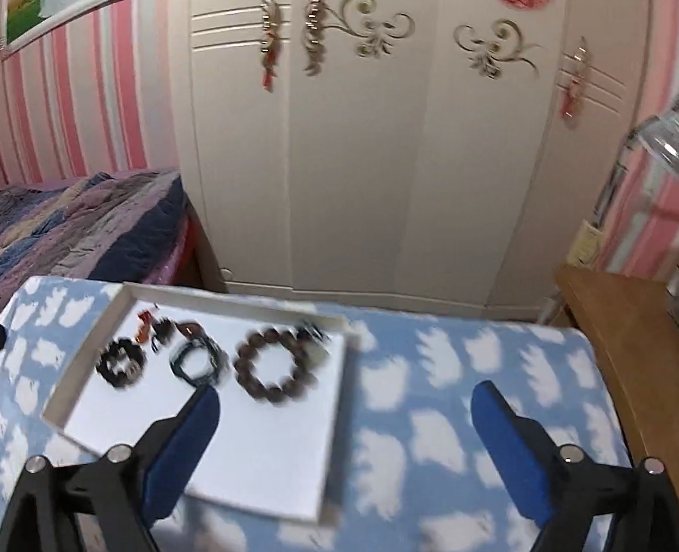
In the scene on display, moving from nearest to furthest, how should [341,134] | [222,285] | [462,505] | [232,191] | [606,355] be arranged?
[462,505] → [606,355] → [341,134] → [232,191] → [222,285]

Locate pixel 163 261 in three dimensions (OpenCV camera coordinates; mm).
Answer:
(-556, -51, 957)

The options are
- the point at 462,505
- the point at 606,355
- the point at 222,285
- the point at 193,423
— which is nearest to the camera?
the point at 193,423

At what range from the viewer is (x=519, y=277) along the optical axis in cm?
119.9

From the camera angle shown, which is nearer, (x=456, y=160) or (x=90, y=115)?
(x=456, y=160)

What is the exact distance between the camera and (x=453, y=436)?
0.31 m

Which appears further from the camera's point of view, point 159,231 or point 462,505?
point 159,231

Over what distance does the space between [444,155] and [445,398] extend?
0.82 m

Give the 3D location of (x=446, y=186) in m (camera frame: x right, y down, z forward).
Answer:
(0.344, -0.293, 1.020)

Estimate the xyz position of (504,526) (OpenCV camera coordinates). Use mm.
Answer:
(161, 243, 230)

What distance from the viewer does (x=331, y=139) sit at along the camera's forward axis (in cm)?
95.8

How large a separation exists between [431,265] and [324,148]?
0.58 metres

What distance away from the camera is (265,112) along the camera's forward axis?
909mm

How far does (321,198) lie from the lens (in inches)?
42.85

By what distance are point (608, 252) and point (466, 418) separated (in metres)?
1.16

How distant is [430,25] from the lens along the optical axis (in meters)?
0.72

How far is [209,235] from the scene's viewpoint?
3.934ft

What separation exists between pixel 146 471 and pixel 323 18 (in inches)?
39.24

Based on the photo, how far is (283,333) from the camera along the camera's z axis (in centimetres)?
39.0

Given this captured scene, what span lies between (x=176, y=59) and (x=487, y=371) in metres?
1.13

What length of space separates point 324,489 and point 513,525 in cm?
19.6

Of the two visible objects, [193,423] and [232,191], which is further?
[232,191]

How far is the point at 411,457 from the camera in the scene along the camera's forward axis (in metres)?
0.30
